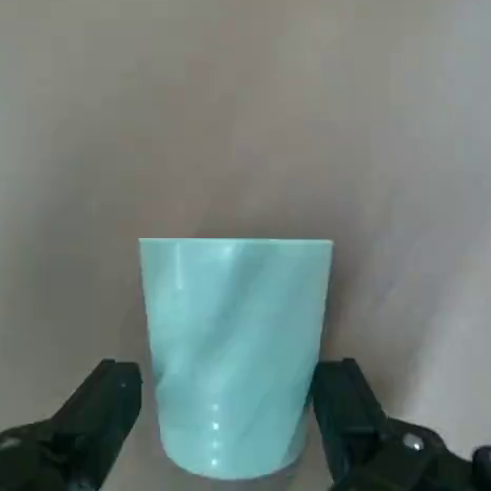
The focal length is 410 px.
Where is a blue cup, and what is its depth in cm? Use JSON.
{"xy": [235, 307], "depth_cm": 13.1}
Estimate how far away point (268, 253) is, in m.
0.129
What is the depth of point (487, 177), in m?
0.184
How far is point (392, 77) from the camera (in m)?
0.198
